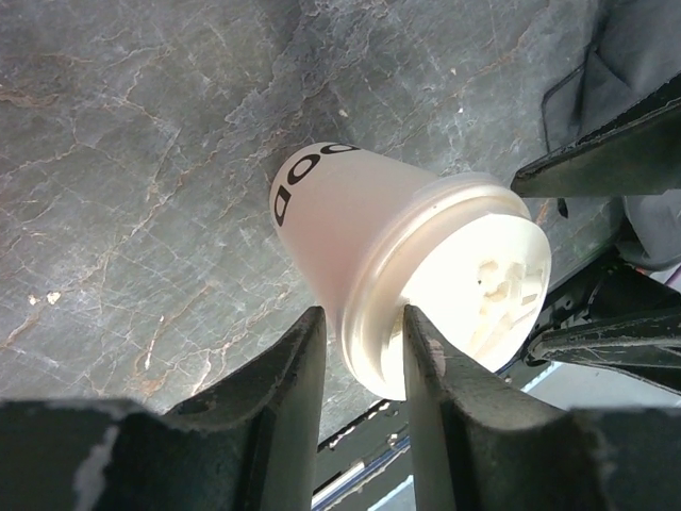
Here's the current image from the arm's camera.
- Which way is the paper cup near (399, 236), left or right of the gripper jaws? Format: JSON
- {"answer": "right"}
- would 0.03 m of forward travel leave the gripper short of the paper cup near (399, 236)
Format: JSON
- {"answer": false}
